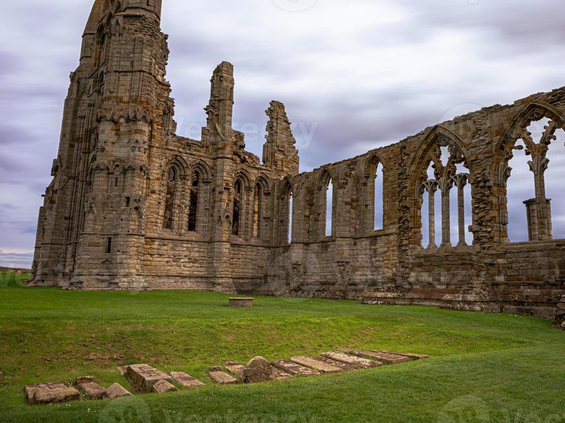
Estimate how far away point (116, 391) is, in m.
6.539
